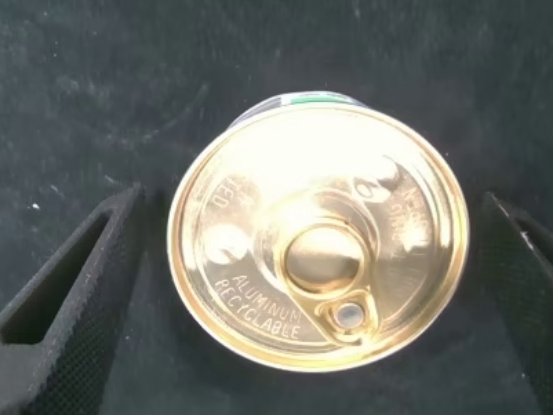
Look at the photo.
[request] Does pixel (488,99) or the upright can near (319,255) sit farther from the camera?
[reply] Pixel (488,99).
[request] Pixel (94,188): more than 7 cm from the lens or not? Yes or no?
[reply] Yes.
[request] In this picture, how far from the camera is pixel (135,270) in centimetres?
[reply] 11.5 cm.
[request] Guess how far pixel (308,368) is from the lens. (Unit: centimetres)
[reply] 10.2 cm.
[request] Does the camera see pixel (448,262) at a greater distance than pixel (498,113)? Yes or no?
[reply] No.
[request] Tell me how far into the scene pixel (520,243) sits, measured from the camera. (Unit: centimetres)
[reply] 10.3 cm.
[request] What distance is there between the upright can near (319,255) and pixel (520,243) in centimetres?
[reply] 4.8 cm.
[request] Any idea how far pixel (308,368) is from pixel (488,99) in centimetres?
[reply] 8.3 cm.
